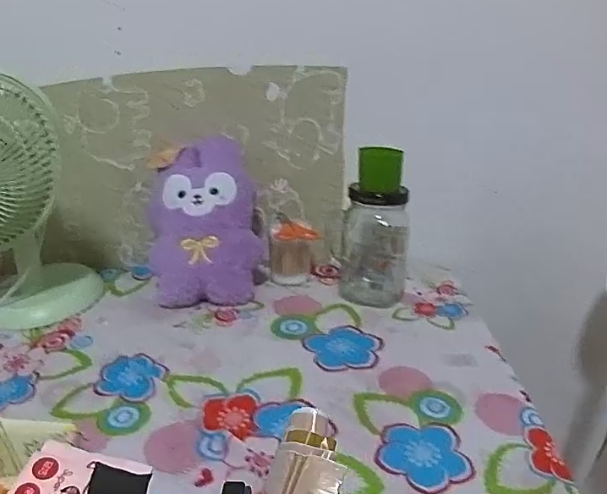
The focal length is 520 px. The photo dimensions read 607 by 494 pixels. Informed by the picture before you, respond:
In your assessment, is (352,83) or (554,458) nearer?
(554,458)

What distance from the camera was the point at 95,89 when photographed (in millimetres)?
676

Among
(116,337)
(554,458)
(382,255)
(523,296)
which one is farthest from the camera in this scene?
(523,296)

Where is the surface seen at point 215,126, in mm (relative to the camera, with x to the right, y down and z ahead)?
(-119, -171, 707)

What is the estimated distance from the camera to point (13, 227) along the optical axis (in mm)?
526

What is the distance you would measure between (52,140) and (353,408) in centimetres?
41.3

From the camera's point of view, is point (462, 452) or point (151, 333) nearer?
point (462, 452)

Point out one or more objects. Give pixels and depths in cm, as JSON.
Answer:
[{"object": "fuzzy purple plush toy", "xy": [203, 222], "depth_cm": 62.6}]

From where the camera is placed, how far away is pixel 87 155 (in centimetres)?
70.7

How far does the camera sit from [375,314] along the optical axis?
0.617 meters

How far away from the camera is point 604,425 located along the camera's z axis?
29.84 inches

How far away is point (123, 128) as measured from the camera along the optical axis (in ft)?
2.294

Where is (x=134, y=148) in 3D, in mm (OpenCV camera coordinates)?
(-235, -148, 710)

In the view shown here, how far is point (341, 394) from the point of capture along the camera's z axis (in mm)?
467

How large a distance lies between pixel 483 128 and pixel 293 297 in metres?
0.369

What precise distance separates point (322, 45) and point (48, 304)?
1.617 ft

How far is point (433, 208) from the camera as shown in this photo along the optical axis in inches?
29.74

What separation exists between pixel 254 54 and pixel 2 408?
1.744 feet
